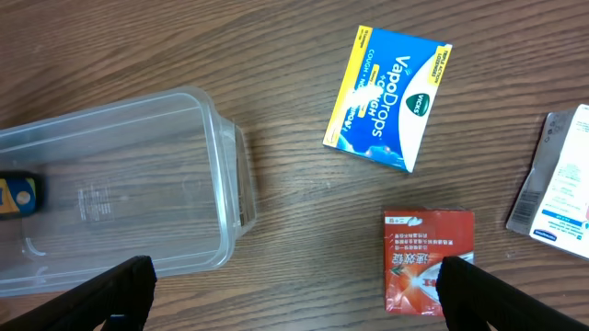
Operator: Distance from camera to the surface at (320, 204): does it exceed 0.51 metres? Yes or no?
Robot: No
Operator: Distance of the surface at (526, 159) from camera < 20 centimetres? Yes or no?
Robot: No
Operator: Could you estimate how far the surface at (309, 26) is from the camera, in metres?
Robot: Approximately 0.302 metres
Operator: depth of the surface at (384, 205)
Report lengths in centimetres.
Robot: Approximately 28.3 centimetres
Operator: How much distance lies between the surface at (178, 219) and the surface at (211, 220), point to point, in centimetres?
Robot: Approximately 3.9 centimetres
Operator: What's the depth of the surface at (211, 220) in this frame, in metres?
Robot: Approximately 0.316 metres
